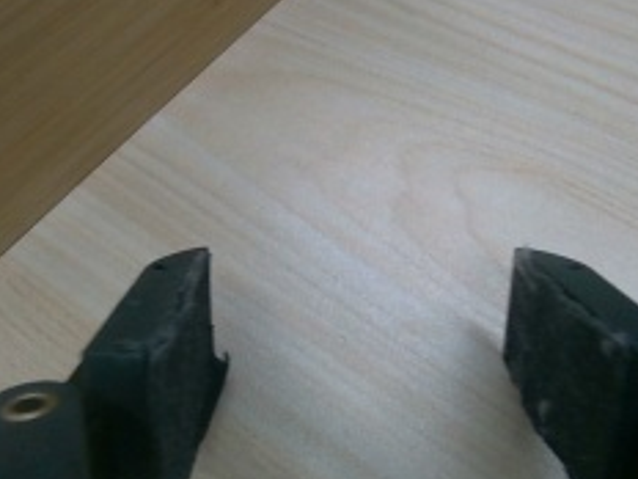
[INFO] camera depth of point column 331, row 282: 12 cm
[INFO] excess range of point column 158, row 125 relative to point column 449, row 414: 3 cm
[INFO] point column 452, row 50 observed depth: 15 cm
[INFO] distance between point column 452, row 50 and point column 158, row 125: 7 cm
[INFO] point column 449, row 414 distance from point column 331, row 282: 3 cm
